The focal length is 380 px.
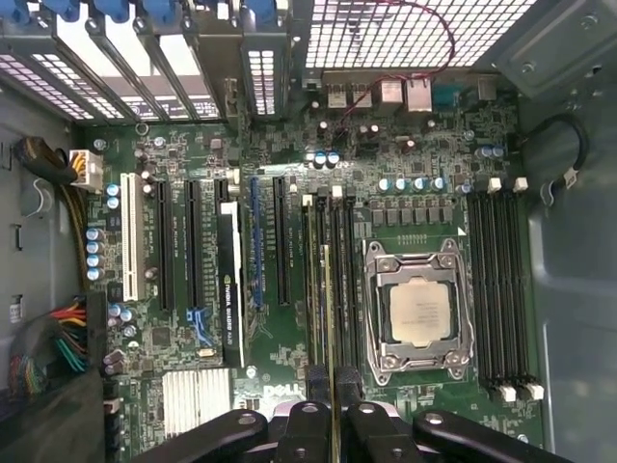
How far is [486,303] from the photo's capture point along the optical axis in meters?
0.28

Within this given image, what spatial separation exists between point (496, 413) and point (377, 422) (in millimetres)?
223

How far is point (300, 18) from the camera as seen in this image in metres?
0.19

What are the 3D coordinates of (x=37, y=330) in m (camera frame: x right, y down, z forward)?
(-0.143, 0.050, 0.199)

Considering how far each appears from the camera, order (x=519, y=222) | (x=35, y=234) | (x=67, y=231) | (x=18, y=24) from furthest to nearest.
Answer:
(x=519, y=222) > (x=67, y=231) > (x=35, y=234) > (x=18, y=24)

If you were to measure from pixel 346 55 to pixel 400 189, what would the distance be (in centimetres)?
9.8

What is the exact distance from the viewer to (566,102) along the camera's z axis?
0.24 meters

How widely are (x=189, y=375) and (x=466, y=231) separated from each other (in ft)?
0.73

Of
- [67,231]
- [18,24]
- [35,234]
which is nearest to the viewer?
[18,24]

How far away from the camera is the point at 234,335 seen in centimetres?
19.9

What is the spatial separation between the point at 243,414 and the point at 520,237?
0.26 metres

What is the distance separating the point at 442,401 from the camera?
274mm

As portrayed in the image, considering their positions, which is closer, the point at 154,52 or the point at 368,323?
the point at 154,52

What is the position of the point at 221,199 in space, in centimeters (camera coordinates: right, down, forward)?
(-6.0, -2.6, 26.4)

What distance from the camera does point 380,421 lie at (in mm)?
105

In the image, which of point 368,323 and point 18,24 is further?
point 368,323

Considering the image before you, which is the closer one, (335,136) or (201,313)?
(201,313)

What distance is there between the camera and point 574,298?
0.813 feet

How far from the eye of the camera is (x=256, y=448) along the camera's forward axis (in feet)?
0.33

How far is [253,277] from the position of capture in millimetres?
263

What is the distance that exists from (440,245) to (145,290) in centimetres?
21.2

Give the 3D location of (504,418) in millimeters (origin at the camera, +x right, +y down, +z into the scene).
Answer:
(144, 133, 277)

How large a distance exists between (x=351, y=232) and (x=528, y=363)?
163 mm
